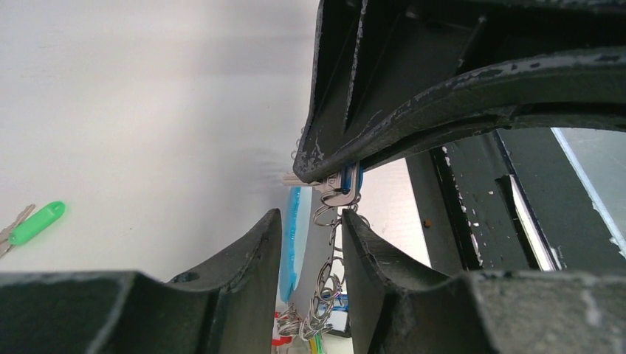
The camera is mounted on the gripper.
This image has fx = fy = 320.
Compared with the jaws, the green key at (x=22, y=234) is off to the left.
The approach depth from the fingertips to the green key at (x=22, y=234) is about 5.9 centimeters.
